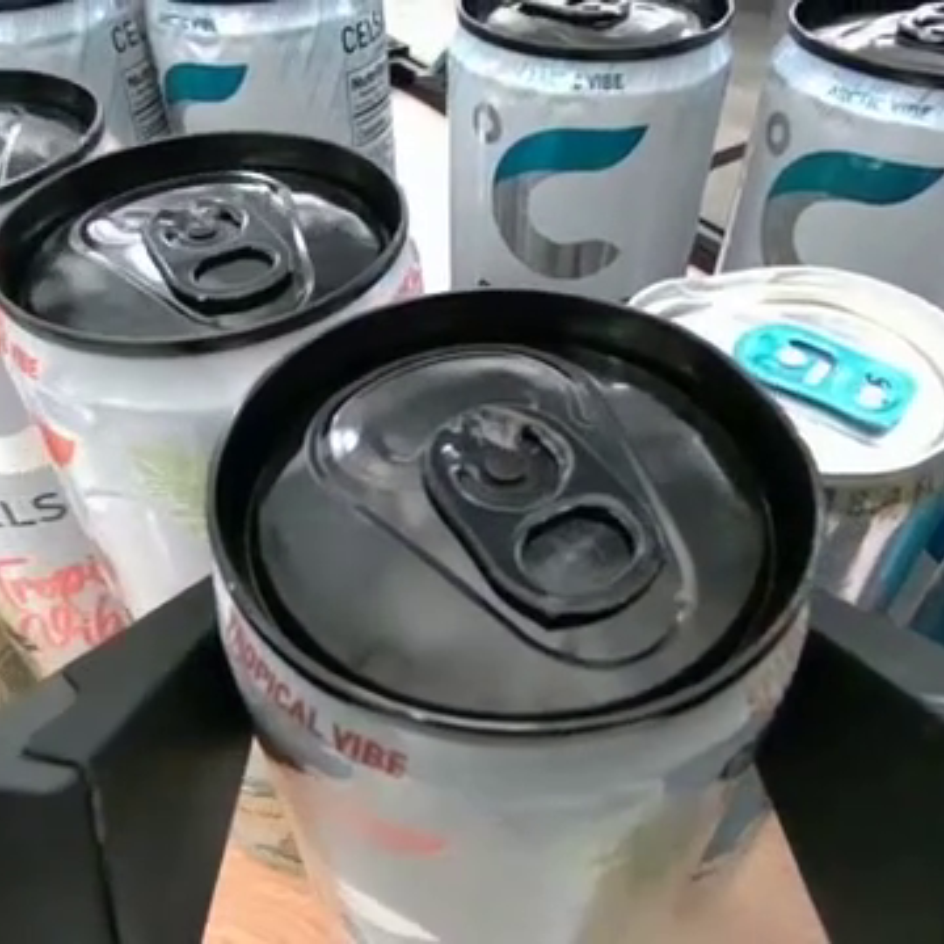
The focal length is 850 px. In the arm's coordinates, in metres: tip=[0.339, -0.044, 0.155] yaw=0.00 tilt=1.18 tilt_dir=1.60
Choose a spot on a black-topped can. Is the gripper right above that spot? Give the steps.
Black-topped can: pixel (517, 565)
Spot straight below the gripper: (499, 610)
Offset right in the picture ~ 0.000 m
Offset up in the picture ~ -0.018 m (measured in the arm's xy plane; from this camera angle, the point appears above the landing spot)
Picture right, in the arm's axes = (cos(yaw), sin(yaw)) = (cos(0.00), sin(0.00)) = (1.000, 0.000)
Picture up, in the arm's axes = (-sin(yaw), cos(yaw)) = (0.000, 1.000)
Move = offset right * picture right + offset up * picture up = 0.000 * (1.000, 0.000) + (-0.018) * (0.000, 1.000) = (0.000, -0.018) m
Target = tip + move = (0.339, -0.044) + (0.000, -0.018) = (0.339, -0.062) m
Distance to move = sqrt(0.000**2 + (-0.018)**2) = 0.018 m
Lined up (within 0.02 m)? 0.018 < 0.02, so yes
